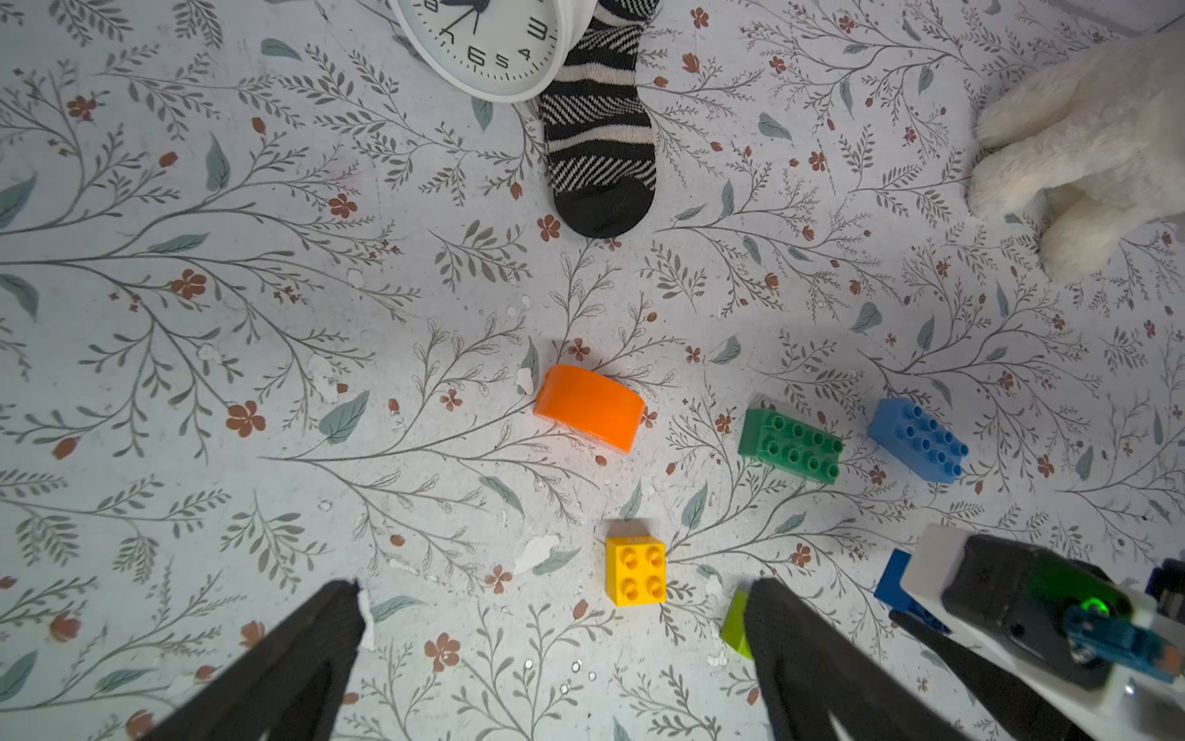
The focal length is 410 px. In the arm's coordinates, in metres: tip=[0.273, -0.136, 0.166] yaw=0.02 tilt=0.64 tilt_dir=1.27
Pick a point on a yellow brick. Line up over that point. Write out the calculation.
Yellow brick: at (634, 570)
Where the gripper would land: (504, 494)
Gap right in the image ≈ 0.075 m
Gap up in the image ≈ -0.042 m
Image right, in the arm's axes = (cos(yaw), sin(yaw)) = (cos(0.02), sin(0.02)) = (1.000, 0.020)
Image up, in the arm's axes = (-sin(yaw), cos(yaw)) = (-0.020, 1.000)
Move = gap right × image right + gap up × image up = 0.075 × (1.000, 0.020) + (-0.042) × (-0.020, 1.000) = (0.076, -0.041) m
Target = tip + move = (0.273, -0.136) + (0.076, -0.041) = (0.349, -0.177) m
Distance to move = √(0.076² + (-0.041)²) = 0.086 m
Lined up already (within 0.02 m)? 0.086 ≥ 0.02, so no
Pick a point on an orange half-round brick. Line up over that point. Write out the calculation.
Orange half-round brick: at (590, 406)
Where the gripper would land: (504, 494)
Gap right in the image ≈ 0.045 m
Gap up in the image ≈ 0.048 m
Image right, in the arm's axes = (cos(yaw), sin(yaw)) = (cos(0.02), sin(0.02)) = (1.000, 0.020)
Image up, in the arm's axes = (-sin(yaw), cos(yaw)) = (-0.020, 1.000)
Move = gap right × image right + gap up × image up = 0.045 × (1.000, 0.020) + 0.048 × (-0.020, 1.000) = (0.044, 0.049) m
Target = tip + move = (0.273, -0.136) + (0.044, 0.049) = (0.317, -0.087) m
Distance to move = √(0.044² + 0.049²) = 0.066 m
Lined up already (within 0.02 m)? 0.066 ≥ 0.02, so no
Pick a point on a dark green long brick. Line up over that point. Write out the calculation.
Dark green long brick: at (790, 444)
Where the gripper would land: (504, 494)
Gap right in the image ≈ 0.192 m
Gap up in the image ≈ 0.025 m
Image right, in the arm's axes = (cos(yaw), sin(yaw)) = (cos(0.02), sin(0.02)) = (1.000, 0.020)
Image up, in the arm's axes = (-sin(yaw), cos(yaw)) = (-0.020, 1.000)
Move = gap right × image right + gap up × image up = 0.192 × (1.000, 0.020) + 0.025 × (-0.020, 1.000) = (0.192, 0.029) m
Target = tip + move = (0.273, -0.136) + (0.192, 0.029) = (0.465, -0.107) m
Distance to move = √(0.192² + 0.029²) = 0.194 m
Lined up already (within 0.02 m)? 0.194 ≥ 0.02, so no
